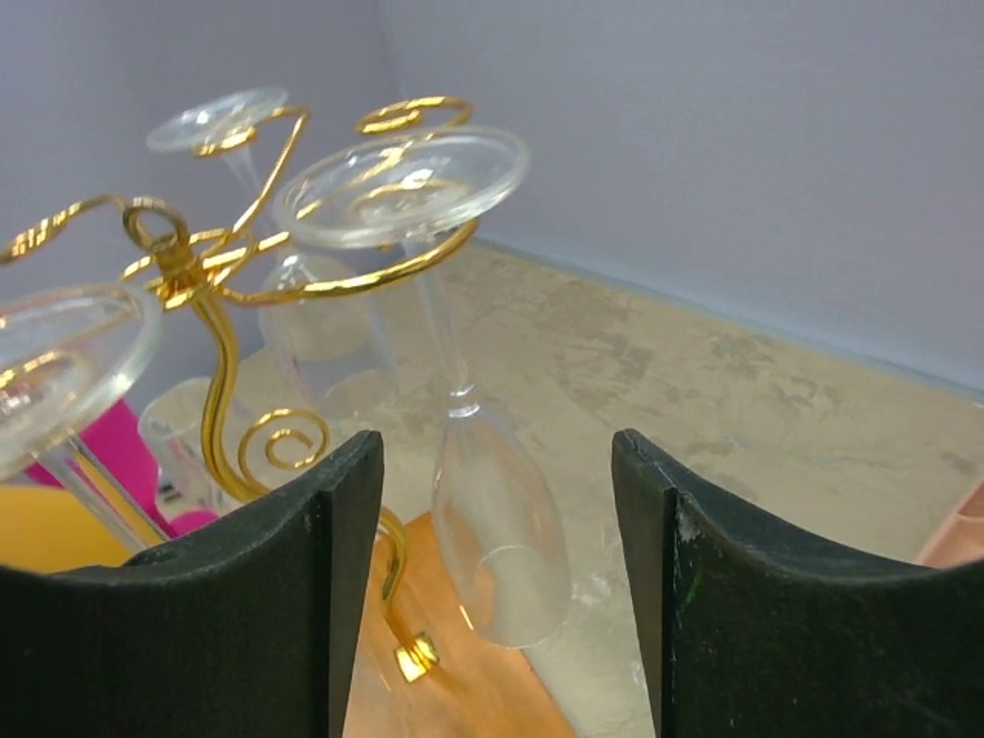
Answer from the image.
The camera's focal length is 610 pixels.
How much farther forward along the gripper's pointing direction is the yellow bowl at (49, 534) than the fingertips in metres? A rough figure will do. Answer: ~0.02 m
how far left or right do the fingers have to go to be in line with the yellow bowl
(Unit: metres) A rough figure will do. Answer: left 0.18 m
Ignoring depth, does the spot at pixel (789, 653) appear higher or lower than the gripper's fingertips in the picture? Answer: lower
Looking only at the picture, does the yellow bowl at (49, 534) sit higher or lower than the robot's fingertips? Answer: lower
